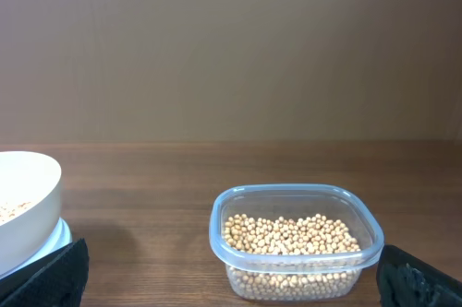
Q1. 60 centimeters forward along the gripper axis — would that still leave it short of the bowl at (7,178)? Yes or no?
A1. No

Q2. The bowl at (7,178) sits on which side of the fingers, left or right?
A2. left

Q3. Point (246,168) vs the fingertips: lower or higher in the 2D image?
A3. Higher

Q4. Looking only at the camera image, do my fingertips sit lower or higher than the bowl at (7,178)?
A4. Lower

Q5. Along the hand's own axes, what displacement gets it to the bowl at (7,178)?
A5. Left 27.0 centimeters, down 10.7 centimeters and forward 23.2 centimeters

